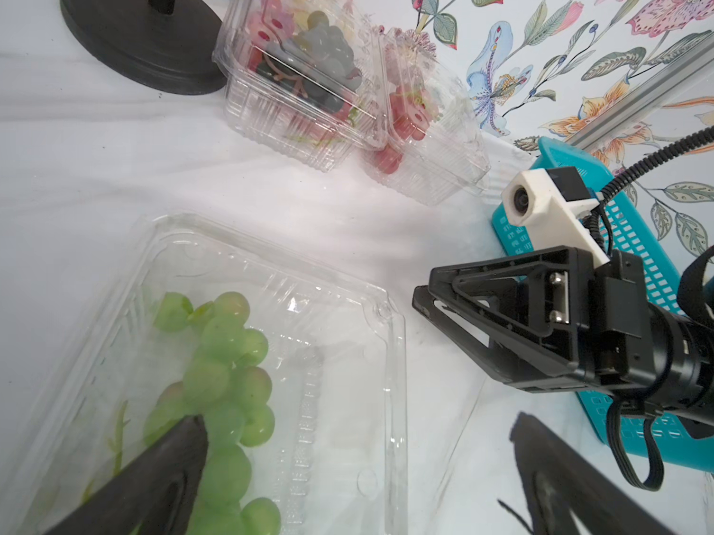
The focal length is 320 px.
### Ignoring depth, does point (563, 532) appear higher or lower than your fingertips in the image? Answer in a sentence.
Point (563, 532) is lower in the image.

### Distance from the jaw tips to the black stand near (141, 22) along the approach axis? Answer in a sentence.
Looking down the gripper's axis, the fingertips are behind the black stand near (141, 22) by 20.5 centimetres.

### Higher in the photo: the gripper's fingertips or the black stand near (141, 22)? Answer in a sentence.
In the photo, the black stand near (141, 22) appears higher than the gripper's fingertips.

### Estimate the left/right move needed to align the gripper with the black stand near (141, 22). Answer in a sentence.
The sideways correction needed to align the end effector with the black stand near (141, 22) is 15.3 centimetres left.

